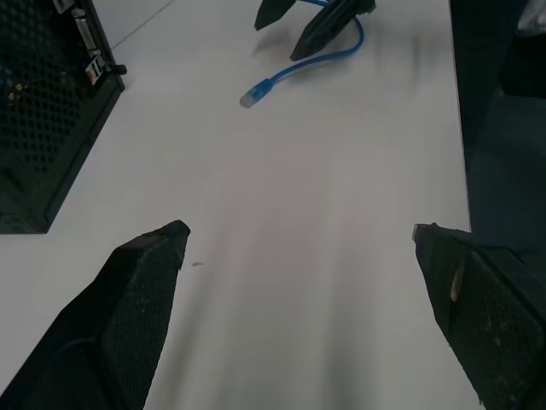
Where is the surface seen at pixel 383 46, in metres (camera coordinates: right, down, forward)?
(0.119, -0.174, 0.360)

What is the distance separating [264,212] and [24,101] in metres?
0.166

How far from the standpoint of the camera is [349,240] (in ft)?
0.696

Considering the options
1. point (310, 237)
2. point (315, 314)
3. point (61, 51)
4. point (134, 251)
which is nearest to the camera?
point (134, 251)

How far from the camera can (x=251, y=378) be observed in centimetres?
16.2

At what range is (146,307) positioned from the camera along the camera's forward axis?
2.85 inches

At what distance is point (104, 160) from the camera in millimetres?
273

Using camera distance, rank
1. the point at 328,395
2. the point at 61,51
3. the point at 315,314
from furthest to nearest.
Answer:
the point at 61,51, the point at 315,314, the point at 328,395

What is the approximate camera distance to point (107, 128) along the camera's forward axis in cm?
29.9

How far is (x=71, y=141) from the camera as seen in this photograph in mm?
254

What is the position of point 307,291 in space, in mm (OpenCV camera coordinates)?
(19, 48, 191)

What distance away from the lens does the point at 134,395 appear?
0.066 meters

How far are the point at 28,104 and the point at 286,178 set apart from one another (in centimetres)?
17.5

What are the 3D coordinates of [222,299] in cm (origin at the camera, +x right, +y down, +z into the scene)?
(-2.9, 5.2, 18.9)

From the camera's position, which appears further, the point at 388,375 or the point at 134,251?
the point at 388,375

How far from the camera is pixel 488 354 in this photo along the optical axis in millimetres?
68

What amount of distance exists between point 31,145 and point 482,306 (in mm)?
252

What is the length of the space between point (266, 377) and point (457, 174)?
0.197m

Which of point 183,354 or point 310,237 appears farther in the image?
point 310,237

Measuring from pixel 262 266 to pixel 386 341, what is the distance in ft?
0.257

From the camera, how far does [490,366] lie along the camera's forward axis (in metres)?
0.067

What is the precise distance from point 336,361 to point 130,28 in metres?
0.445

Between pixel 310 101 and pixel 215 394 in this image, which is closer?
pixel 215 394
